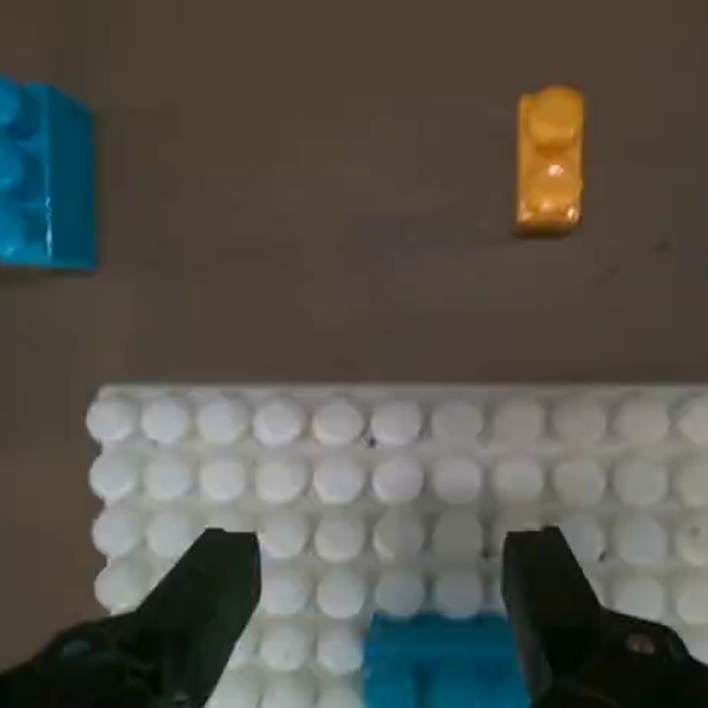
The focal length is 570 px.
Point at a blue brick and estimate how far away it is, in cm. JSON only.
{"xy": [36, 162], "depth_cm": 29.9}
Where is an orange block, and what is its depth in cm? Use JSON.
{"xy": [550, 185], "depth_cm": 26.9}
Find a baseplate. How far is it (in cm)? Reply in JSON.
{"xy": [382, 494], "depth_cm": 30.0}
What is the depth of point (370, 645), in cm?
28.6
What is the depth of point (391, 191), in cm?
32.6
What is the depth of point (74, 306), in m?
0.345
